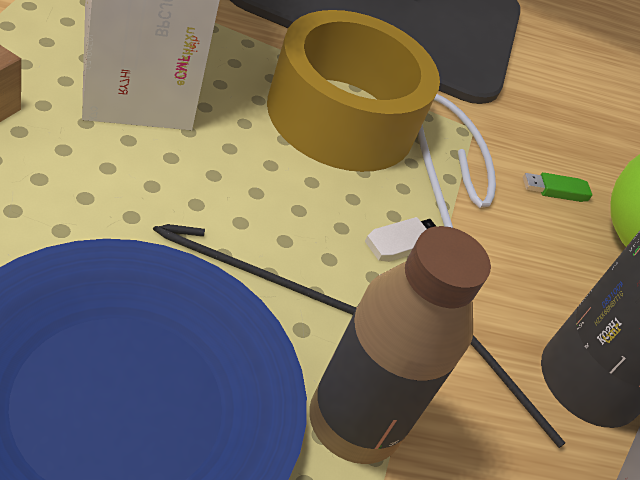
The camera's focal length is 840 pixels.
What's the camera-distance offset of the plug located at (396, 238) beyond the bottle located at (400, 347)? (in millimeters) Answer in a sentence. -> Along the optical axis, the plug located at (396, 238) is offset behind the bottle located at (400, 347) by 157 mm.
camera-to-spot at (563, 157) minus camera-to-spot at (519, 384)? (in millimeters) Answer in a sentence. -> In this image, the spot at (563, 157) is behind the spot at (519, 384) by roughly 147 mm.
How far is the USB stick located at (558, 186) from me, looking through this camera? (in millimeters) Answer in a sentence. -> From the lens, the USB stick located at (558, 186) is about 560 mm away.
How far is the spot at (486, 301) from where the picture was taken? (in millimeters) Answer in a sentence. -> Relative to the camera, the spot at (486, 301) sits at a depth of 484 mm.
